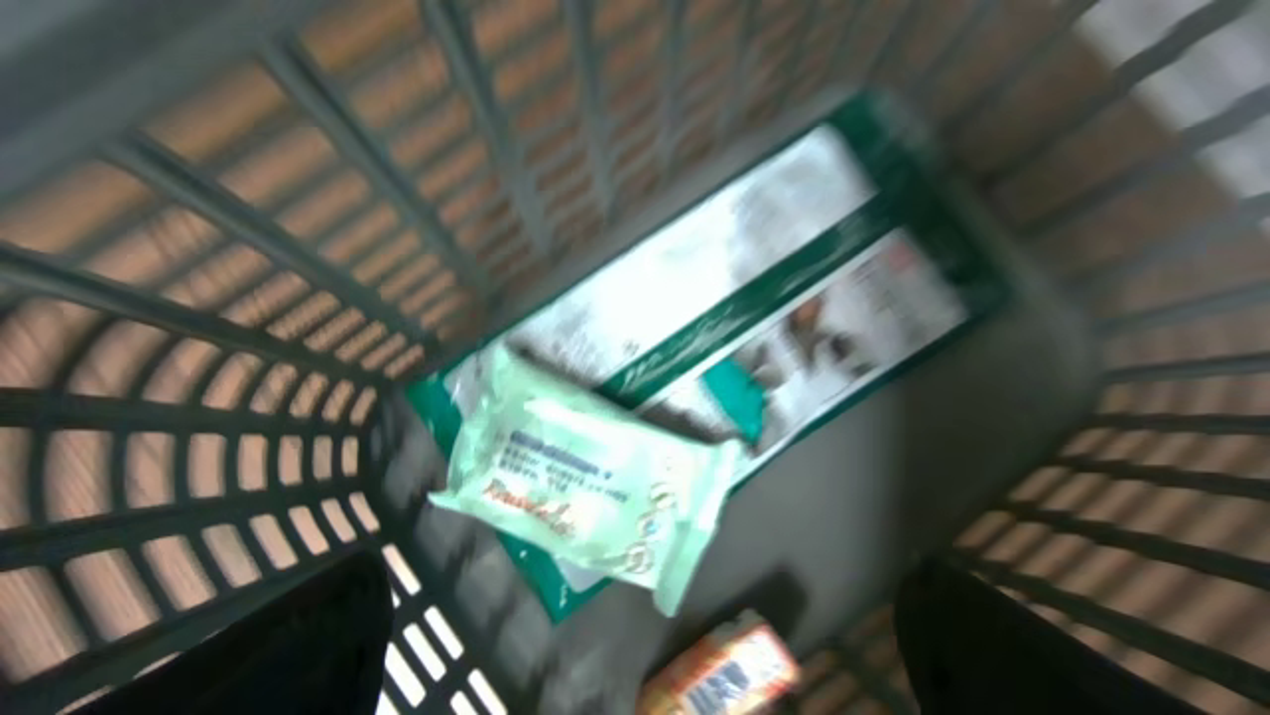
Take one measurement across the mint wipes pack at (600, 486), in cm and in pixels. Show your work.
True span: about 12.8 cm
Edges: (461, 429), (713, 532)
Span in pixels = sqrt((713 - 461)^2 + (532 - 429)^2) = 272 px
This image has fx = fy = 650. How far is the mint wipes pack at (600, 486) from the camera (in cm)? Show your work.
Distance = focal length * true span / span in pixels = 650 * 12.8 / 272 = 30.6 cm
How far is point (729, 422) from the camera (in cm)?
32.4
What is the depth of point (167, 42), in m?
0.118
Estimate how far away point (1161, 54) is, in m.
0.238
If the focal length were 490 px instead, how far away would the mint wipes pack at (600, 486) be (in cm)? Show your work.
Distance = focal length * true span / span in pixels = 490 * 12.8 / 272 = 23.1 cm
